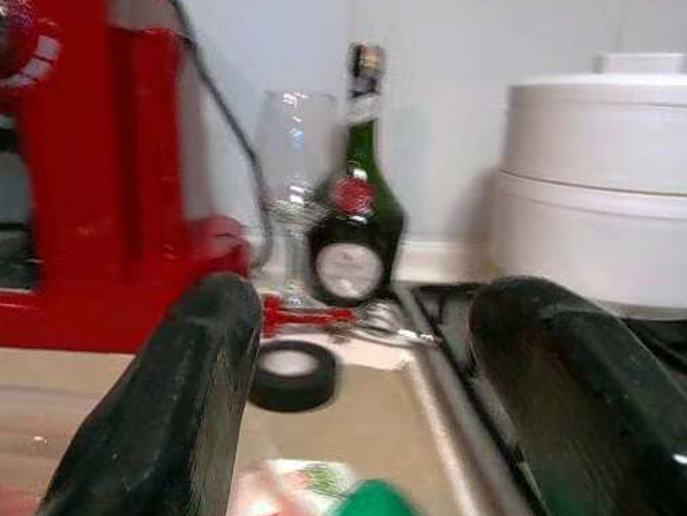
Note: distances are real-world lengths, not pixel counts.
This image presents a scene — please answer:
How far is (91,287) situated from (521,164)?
34.5 centimetres

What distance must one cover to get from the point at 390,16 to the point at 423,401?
0.390 metres

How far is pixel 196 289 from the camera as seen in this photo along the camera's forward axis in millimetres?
85

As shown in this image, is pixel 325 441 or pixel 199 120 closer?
pixel 325 441

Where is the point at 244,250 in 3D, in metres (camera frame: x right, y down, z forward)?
(-0.091, -0.007, 0.502)

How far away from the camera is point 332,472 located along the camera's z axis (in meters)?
0.265

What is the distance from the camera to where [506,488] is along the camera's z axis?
267mm

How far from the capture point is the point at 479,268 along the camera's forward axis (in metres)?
0.600

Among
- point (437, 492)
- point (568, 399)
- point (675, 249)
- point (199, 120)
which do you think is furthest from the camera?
point (199, 120)

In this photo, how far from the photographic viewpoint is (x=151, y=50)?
397 mm

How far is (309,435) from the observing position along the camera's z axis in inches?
12.66

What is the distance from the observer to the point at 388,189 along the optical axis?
1.681 ft

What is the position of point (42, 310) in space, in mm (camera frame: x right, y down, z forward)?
(-224, 39, 396)

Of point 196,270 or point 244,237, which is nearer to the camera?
point 196,270

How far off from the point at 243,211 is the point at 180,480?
1.732ft

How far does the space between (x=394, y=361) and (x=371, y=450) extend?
112mm

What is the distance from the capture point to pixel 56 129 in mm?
371
